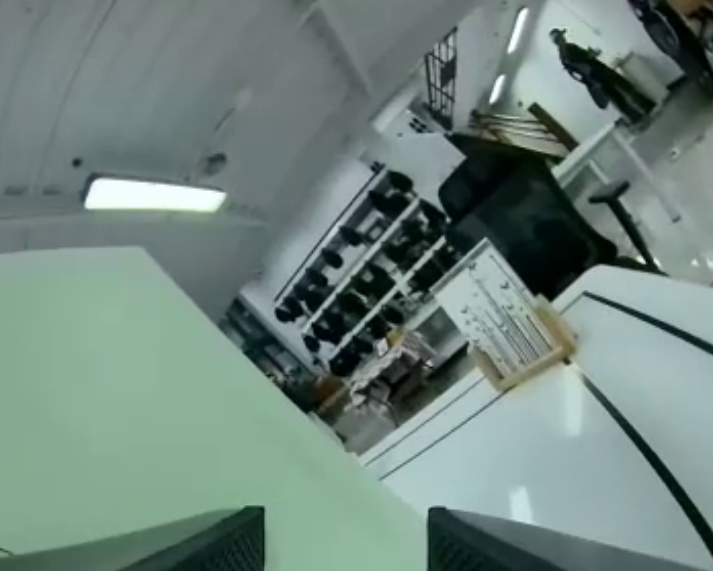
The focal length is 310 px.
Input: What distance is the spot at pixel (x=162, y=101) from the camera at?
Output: 178.5 cm
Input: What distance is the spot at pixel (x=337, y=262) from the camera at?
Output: 316.5 cm
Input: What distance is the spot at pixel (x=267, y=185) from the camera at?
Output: 359.3 cm
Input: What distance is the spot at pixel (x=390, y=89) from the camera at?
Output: 342.1 cm
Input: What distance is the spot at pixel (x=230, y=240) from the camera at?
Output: 372.2 cm
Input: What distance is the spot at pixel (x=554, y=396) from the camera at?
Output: 24.3 cm
